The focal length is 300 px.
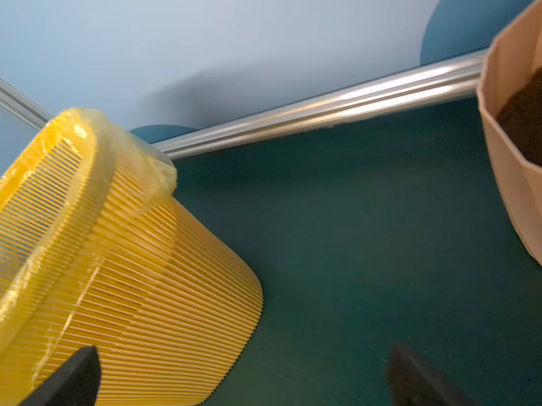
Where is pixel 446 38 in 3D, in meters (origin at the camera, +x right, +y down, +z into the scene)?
(0.201, -0.181, 0.372)

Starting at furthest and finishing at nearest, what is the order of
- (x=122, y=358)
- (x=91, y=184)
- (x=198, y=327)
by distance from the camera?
1. (x=198, y=327)
2. (x=122, y=358)
3. (x=91, y=184)

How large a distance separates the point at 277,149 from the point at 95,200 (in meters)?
0.396

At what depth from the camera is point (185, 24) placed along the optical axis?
40.7 centimetres

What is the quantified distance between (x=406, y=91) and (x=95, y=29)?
0.460m

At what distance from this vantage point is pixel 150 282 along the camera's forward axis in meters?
0.262

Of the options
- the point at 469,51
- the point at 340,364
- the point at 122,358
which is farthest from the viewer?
the point at 469,51

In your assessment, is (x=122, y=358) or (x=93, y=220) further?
(x=122, y=358)

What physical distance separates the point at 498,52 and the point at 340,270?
0.854ft

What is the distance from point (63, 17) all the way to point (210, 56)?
23.8 centimetres

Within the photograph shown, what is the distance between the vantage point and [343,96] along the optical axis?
1.387 ft

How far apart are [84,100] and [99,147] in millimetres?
478

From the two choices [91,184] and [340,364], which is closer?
[91,184]

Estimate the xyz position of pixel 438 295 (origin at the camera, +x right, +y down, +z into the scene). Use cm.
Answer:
(17.2, 8.9, 34.6)

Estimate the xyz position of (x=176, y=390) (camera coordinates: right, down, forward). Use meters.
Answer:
(-0.110, 0.202, 0.352)

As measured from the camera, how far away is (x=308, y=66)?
436 mm

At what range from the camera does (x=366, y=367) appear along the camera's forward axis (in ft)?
1.133

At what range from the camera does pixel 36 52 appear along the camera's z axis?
0.495 metres

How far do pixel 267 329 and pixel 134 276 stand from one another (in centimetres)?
22.4

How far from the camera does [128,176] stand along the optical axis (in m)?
0.243

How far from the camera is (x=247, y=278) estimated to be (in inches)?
16.19

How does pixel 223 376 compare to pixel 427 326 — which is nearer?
pixel 427 326

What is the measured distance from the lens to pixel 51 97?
60.0 cm
